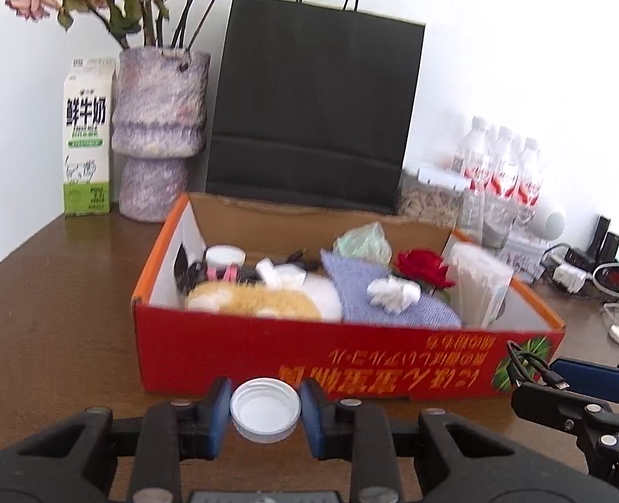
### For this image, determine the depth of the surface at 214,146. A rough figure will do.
Somewhere near 19 inches.

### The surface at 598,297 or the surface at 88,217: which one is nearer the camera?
The surface at 88,217 is closest.

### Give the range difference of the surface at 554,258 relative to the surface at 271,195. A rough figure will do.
7 inches more distance.

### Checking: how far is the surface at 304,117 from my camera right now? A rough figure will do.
Somewhere near 19 inches.

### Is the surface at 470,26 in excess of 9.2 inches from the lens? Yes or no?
yes

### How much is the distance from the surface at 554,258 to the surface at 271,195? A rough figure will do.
Straight line: 24 inches.

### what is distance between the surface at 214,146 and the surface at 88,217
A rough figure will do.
Straight line: 8 inches.

